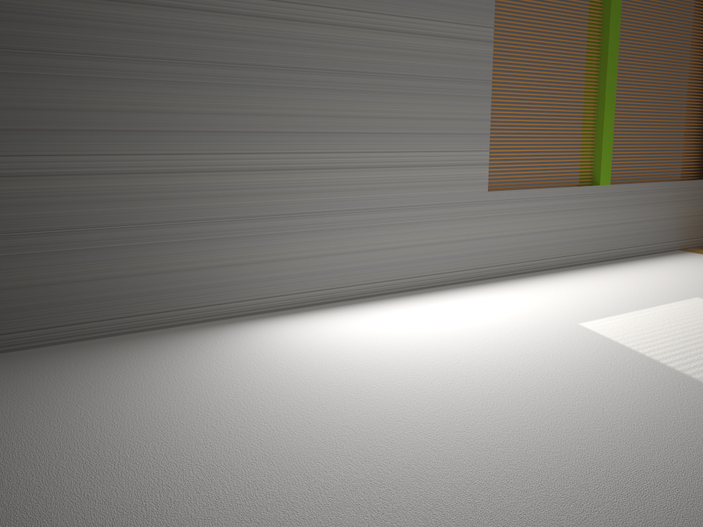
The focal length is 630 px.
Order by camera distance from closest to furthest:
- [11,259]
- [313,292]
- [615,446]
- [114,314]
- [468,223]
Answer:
1. [615,446]
2. [11,259]
3. [114,314]
4. [313,292]
5. [468,223]

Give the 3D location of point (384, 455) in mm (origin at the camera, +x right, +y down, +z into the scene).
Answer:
(111, 650, 2198)

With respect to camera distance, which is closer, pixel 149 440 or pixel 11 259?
pixel 149 440

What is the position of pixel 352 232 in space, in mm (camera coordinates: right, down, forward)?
(5, -201, 4054)

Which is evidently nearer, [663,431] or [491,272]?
[663,431]

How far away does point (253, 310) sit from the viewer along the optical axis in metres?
3.79

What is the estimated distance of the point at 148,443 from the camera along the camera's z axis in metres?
2.26

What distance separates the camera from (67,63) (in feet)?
9.88

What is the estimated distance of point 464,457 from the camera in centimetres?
219

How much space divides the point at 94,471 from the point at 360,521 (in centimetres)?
89

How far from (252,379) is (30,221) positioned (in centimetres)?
136

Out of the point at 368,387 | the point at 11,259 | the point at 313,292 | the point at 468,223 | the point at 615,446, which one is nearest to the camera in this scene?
the point at 615,446

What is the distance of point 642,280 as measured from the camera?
4.77 m

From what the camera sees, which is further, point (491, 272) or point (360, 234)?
point (491, 272)

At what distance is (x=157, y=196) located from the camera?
3360 mm

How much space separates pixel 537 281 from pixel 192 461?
3.24 meters

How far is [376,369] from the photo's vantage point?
9.70 ft

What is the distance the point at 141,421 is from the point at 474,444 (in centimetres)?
123

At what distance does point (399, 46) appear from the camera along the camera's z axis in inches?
157

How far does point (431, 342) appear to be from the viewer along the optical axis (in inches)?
132

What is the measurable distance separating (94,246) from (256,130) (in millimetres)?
1085

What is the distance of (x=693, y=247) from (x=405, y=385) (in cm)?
461

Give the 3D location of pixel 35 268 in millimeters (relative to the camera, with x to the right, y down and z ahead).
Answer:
(-1562, 22, 3118)
